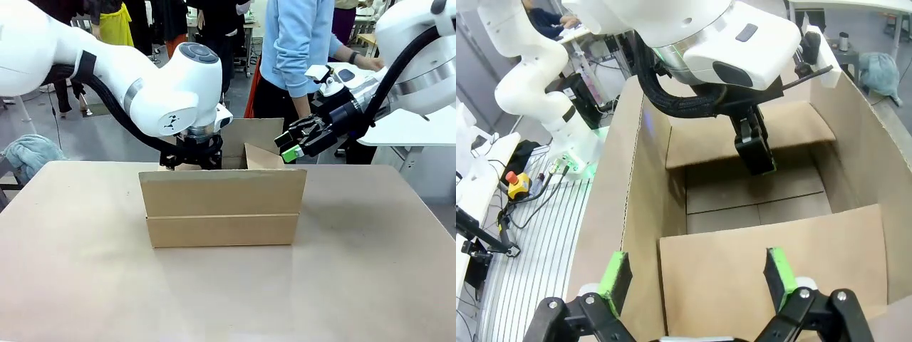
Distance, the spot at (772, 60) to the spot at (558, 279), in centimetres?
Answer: 76.5 centimeters.
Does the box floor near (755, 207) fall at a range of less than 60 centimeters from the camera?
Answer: Yes.
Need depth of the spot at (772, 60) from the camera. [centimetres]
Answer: 16.9 centimeters.
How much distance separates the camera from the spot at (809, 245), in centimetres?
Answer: 24.5 centimeters.
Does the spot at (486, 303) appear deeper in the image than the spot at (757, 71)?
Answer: Yes.
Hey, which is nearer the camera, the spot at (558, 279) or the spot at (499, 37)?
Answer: The spot at (499, 37).
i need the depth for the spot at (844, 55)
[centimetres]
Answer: 143.6 centimeters.
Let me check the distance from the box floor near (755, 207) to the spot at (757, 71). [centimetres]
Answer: 35.7 centimeters.
